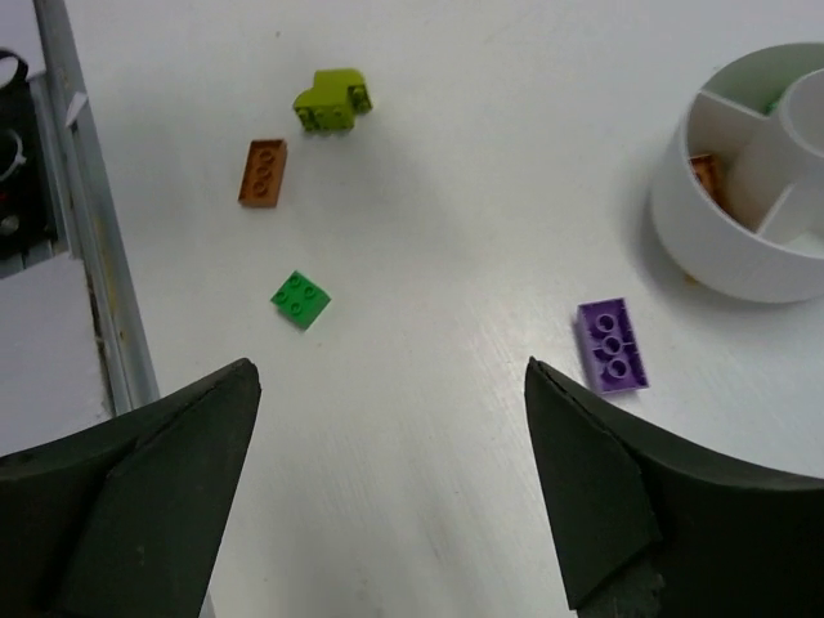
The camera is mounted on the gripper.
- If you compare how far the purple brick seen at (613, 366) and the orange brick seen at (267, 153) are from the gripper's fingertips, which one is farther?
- the orange brick
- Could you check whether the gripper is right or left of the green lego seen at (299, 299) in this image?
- right
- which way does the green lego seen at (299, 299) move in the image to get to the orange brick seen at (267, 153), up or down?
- up
